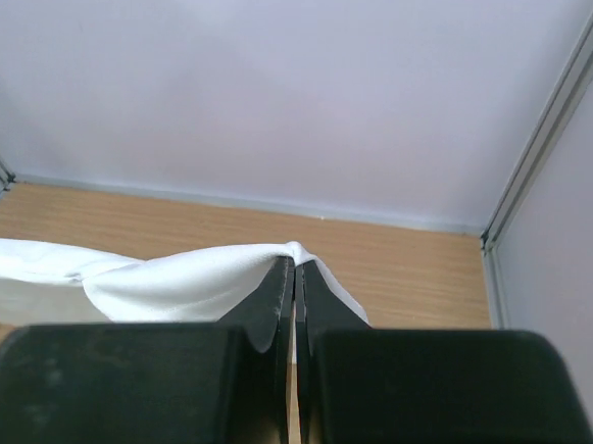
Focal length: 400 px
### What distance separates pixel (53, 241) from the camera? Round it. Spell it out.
eighty-six centimetres

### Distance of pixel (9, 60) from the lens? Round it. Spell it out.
seventy-seven centimetres

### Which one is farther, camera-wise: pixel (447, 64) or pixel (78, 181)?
pixel (78, 181)

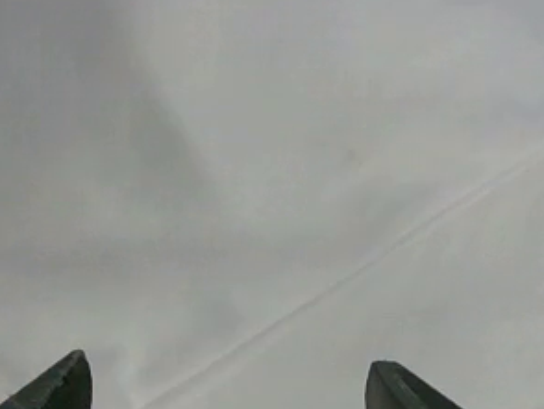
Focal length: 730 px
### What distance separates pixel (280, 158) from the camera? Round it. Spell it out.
twenty-two centimetres

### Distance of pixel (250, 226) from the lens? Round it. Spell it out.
twenty-two centimetres

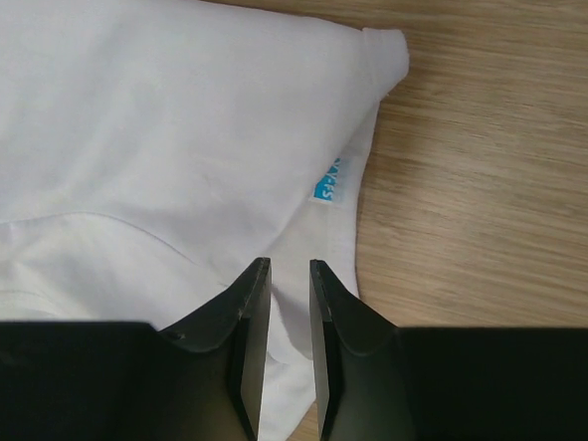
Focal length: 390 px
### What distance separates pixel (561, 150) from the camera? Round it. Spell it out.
sixteen centimetres

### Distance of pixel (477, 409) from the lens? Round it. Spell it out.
three centimetres

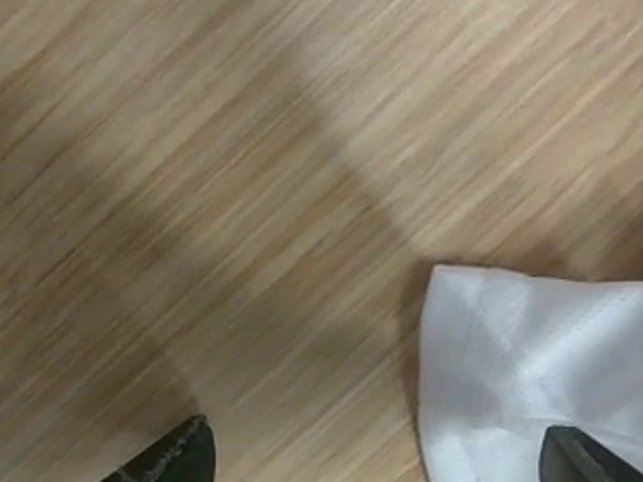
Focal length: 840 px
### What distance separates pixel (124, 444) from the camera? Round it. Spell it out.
fifteen centimetres

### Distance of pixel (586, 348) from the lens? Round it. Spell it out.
fifteen centimetres

